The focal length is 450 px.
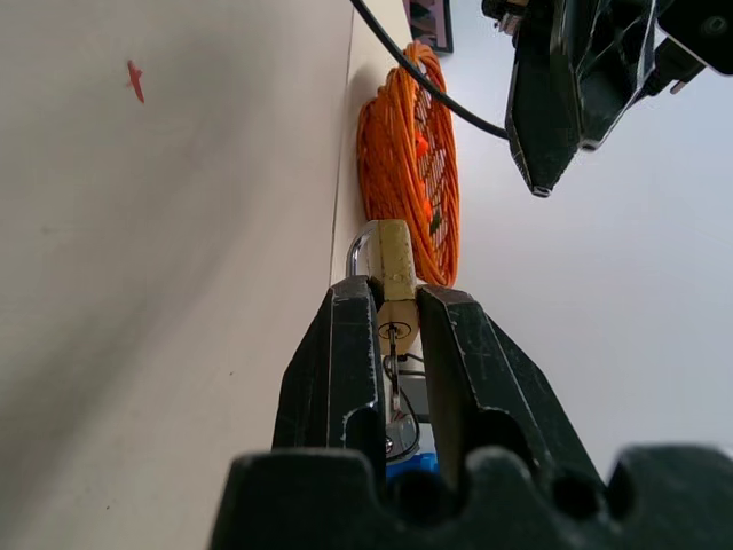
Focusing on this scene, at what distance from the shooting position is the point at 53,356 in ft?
0.46

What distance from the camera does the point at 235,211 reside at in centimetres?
25.1

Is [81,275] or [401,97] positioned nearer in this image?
[81,275]

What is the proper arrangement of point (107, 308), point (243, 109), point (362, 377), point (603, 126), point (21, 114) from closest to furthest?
point (362, 377), point (603, 126), point (21, 114), point (107, 308), point (243, 109)

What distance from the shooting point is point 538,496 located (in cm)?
5.3

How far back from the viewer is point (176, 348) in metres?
0.20

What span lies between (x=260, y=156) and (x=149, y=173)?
0.10 meters

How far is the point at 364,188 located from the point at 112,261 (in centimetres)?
31.4

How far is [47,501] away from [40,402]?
0.03 metres

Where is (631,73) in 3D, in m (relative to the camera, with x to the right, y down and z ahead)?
(0.068, -0.050, 0.111)

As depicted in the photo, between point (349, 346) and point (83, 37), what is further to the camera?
point (83, 37)

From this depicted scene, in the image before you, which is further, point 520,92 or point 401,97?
point 401,97

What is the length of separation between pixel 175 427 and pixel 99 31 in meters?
0.16

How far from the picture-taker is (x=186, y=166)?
0.693 ft

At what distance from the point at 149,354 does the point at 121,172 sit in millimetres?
73

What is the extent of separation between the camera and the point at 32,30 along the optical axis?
141 mm

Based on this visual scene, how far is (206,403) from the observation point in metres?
0.22

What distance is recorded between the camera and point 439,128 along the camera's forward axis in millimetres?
602

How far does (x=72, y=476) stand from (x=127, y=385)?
0.113 ft

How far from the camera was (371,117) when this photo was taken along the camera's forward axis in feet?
1.47

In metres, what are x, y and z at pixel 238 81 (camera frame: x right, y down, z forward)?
(-0.071, -0.112, 0.261)

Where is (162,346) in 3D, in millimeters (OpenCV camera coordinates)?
(-84, 31, 189)

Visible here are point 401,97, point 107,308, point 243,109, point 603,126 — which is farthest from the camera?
point 401,97
